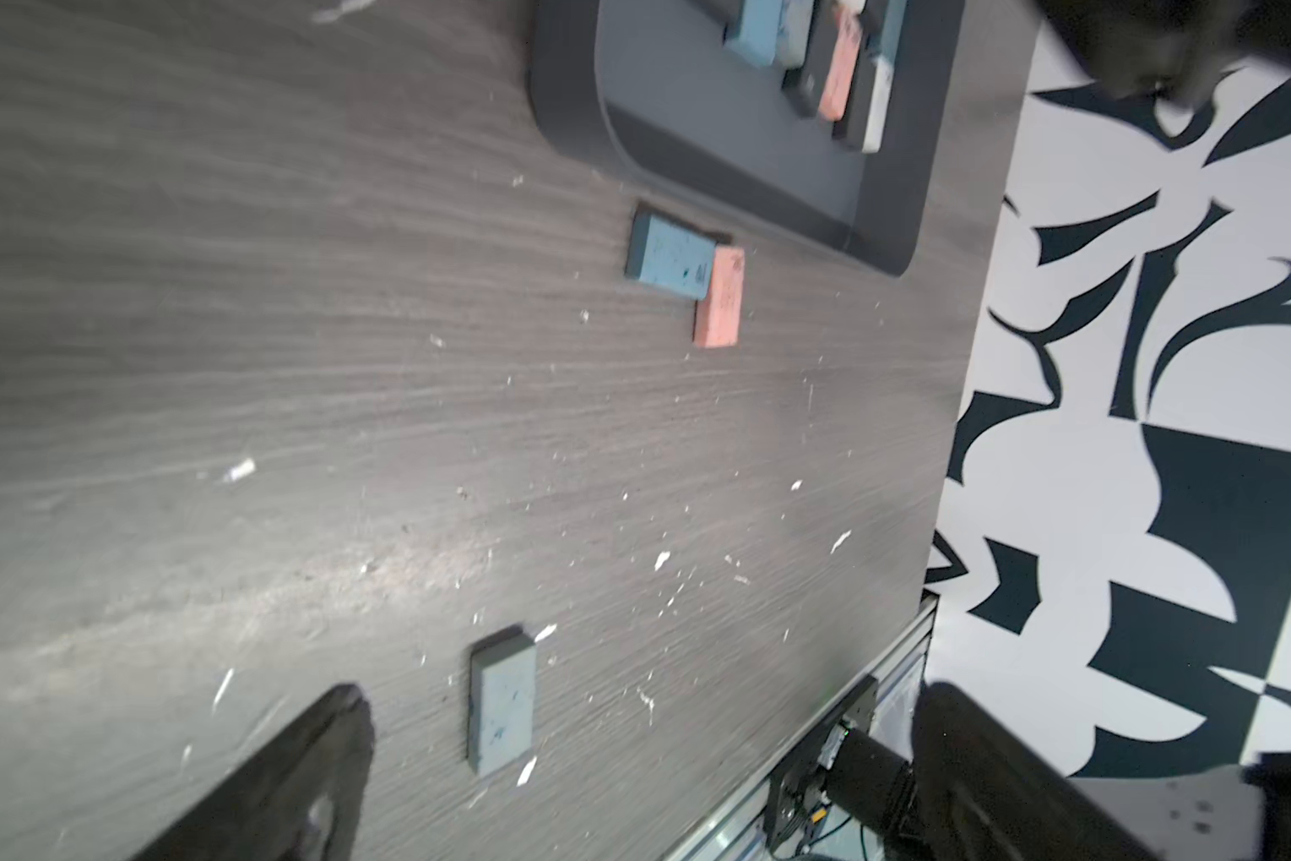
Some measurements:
How far is the blue eraser at pixel 669,254 from the grey-blue eraser at pixel 501,662 (cm)? A rough figure will do. Say it as you would aloud. seventeen centimetres
Need to know how long the grey-blue eraser at pixel 501,662 is before moving on. [cm] A rough figure will do. Say it as you would aloud. five centimetres
What depth would a depth sensor at the camera report for the grey-blue eraser at pixel 501,662 (cm)? A rough figure will do. Say it as you would aloud. twenty-one centimetres
How about the blue eraser at pixel 669,254, does it exceed 1 centimetre across? yes
What's the distance to the pink eraser at pixel 720,307 from the camera position (cm)? A rough figure will do. Say it as you would aloud. twenty-seven centimetres
